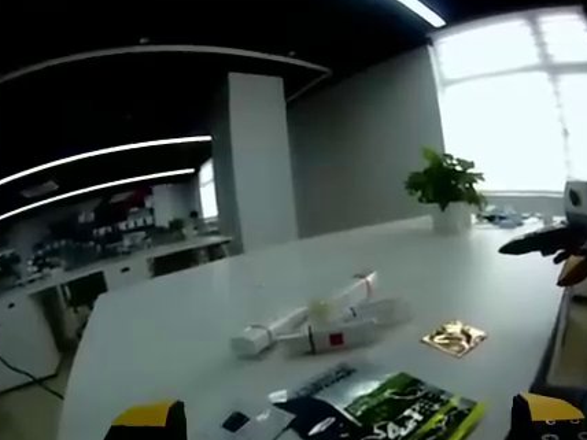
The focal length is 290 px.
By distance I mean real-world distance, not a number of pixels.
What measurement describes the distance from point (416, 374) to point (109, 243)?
5337 mm

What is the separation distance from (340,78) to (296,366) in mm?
3655

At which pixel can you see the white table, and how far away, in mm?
(166, 337), 425 mm

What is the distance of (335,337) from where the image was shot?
31.6 centimetres

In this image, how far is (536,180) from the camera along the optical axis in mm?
1733

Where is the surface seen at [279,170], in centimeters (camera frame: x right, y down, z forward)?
(-17.0, -55.6, 324.9)

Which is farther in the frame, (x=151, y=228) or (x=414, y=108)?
(x=151, y=228)

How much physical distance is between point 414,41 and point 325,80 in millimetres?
1361

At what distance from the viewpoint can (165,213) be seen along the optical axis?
504.4 cm

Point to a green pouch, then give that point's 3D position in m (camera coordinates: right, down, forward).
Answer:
(390,431), at (0.066, 0.153, 0.163)

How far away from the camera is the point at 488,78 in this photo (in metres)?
1.94

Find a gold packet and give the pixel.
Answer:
(453,337)

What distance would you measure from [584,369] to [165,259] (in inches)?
133.99

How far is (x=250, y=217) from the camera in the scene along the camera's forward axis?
10.029ft

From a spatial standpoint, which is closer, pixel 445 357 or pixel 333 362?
pixel 445 357

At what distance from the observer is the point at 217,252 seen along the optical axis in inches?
115.78

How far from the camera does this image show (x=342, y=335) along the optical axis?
0.32 metres

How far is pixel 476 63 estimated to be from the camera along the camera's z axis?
2000 mm

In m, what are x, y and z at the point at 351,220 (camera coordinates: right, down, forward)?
(0.684, -0.004, 3.392)

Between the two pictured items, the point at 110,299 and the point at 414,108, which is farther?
the point at 414,108
